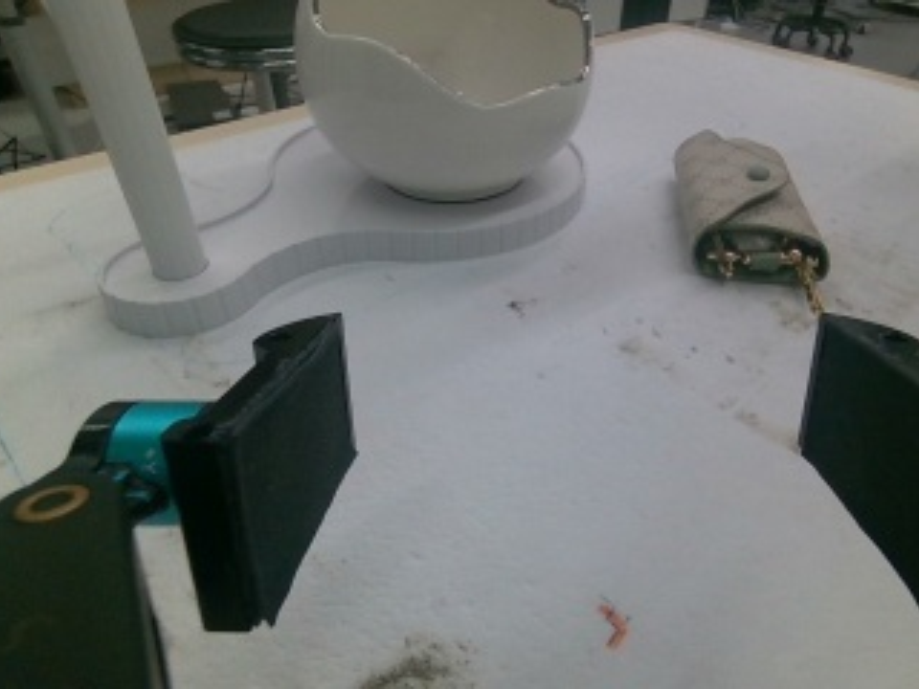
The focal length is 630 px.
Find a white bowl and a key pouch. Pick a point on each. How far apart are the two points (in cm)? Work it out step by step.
White bowl: at (417, 122), depth ≈ 24.8 cm
Key pouch: at (748, 222), depth ≈ 27.2 cm
Offset across the image ≈ 14.4 cm
Depth offset = 27.2 - 24.8 = 2.4 cm
Distance = √(offset across the image² + depth offset²) = √(14.4² + 2.4²) = 14.6 cm
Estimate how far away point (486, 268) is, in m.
0.281
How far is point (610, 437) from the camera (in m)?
0.204
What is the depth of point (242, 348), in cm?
22.9
